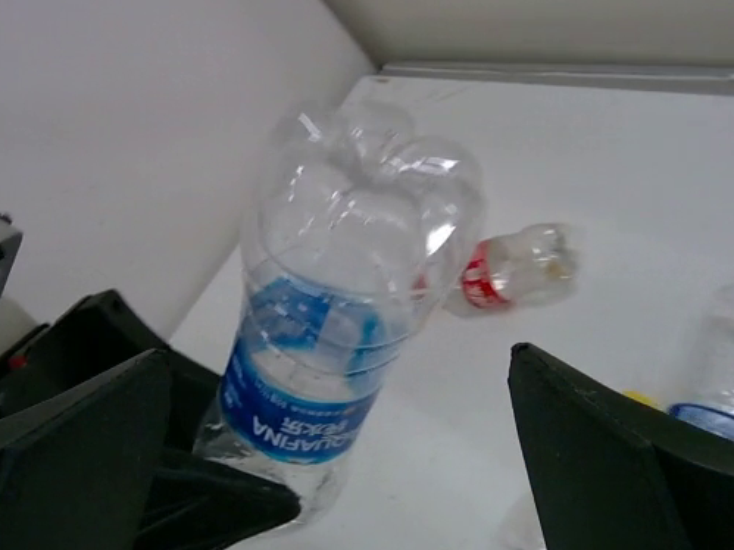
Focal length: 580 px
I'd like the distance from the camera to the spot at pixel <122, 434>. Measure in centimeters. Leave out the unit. 11.8
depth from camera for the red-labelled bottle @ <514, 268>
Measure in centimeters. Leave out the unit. 51.3
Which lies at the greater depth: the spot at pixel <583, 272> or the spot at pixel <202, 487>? spot at pixel <583, 272>
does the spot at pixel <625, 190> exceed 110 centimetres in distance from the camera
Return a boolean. false
